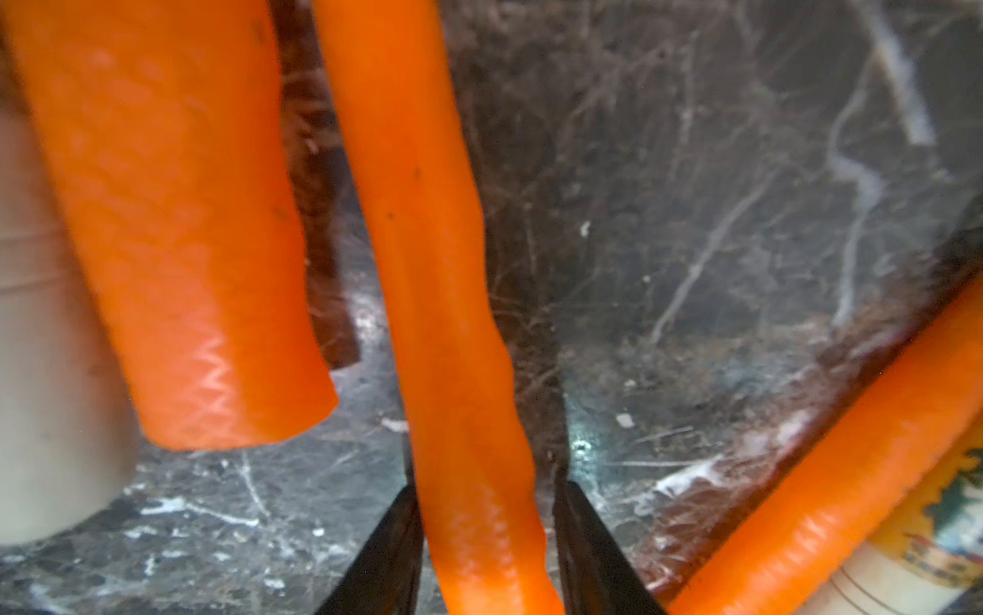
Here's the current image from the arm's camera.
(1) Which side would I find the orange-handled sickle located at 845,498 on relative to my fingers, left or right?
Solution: Right
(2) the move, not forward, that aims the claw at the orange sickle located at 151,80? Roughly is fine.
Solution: Left by 41 millimetres, up by 92 millimetres
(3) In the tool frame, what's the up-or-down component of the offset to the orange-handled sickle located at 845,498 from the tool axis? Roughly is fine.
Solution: Up by 15 millimetres
